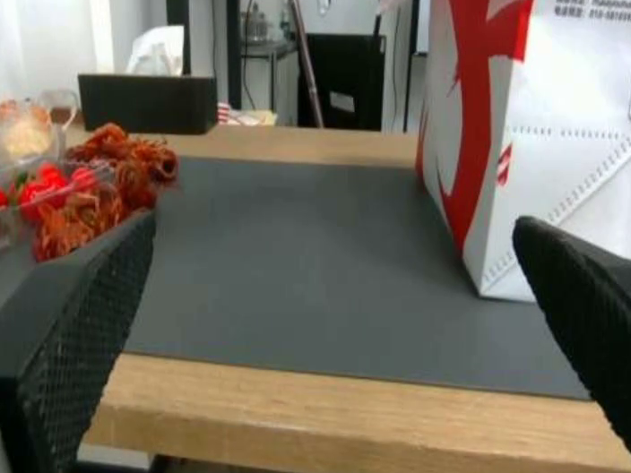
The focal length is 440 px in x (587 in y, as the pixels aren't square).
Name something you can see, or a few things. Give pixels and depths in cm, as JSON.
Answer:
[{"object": "dark grey mat", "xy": [295, 258], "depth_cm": 37.5}, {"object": "takeout bag", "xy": [580, 106], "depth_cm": 28.6}]

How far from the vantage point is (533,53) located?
0.279 metres

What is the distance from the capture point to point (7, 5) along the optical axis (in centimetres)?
83.5

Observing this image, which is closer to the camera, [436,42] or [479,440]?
[479,440]

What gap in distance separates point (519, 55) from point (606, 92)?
59mm

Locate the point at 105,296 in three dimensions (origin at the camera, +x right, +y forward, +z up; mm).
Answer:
(-47, 95, -10)

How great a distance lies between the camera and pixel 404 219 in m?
0.452

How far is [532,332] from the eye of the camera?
29.2 cm

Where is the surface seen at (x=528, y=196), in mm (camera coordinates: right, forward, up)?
(145, 303, 21)

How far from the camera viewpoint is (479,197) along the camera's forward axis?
0.329 m

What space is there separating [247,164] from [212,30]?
0.762 metres

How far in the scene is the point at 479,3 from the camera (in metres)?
0.324

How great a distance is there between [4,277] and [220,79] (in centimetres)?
117.2

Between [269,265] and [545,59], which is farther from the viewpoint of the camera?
[269,265]

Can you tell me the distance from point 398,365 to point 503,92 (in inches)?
6.03

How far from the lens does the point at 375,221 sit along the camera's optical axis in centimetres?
44.5

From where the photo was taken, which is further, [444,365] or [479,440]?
[444,365]

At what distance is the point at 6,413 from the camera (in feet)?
0.225
